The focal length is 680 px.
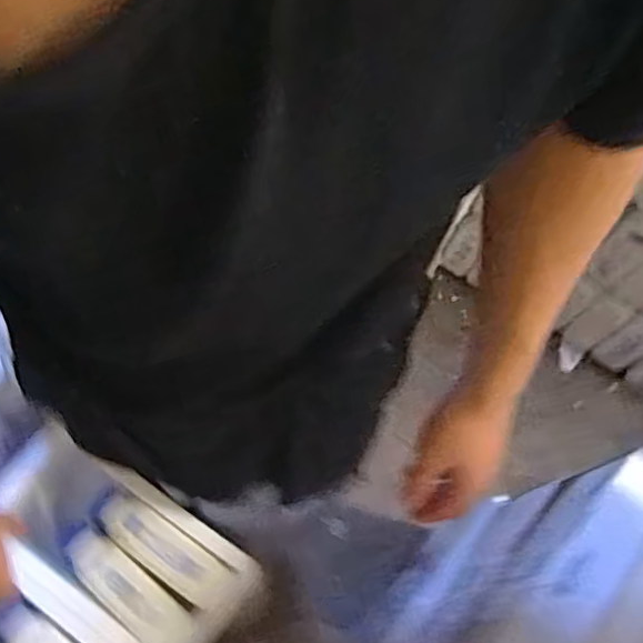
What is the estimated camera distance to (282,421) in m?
0.467

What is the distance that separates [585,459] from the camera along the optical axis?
56.77 inches

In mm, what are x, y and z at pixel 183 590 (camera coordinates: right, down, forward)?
(-136, 266, 624)

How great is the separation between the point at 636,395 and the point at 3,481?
1.274m

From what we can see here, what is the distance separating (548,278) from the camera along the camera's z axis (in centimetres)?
45.7

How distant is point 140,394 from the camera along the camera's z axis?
0.444m

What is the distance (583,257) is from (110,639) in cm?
50.5

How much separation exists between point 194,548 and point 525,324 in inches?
14.49

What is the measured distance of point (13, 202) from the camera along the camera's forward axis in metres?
0.389

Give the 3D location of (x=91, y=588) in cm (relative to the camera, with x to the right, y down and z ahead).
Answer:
(-22.7, 26.4, 60.8)

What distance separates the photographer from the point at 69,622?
581 millimetres

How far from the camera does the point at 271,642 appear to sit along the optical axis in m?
1.109

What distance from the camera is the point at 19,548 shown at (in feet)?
1.952

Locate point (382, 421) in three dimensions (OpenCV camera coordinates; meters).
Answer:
(0.045, 0.087, 0.581)

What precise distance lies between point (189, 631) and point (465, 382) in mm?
356

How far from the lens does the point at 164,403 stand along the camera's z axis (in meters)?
0.449

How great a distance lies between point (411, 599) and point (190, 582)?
515 mm
